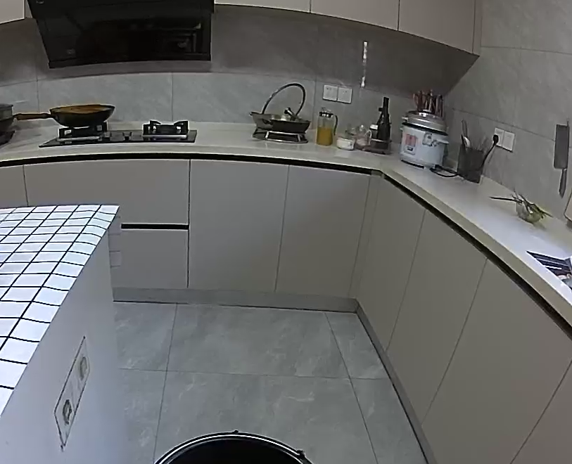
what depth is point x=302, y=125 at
about 2.16 m
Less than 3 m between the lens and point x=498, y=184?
yes
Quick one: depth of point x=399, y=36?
about 2.13 m
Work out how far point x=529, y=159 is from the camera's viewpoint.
about 1.70 m
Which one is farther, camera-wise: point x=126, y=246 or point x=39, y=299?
point x=126, y=246
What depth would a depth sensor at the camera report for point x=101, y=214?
about 0.75 m
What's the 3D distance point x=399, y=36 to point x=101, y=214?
about 1.98 m
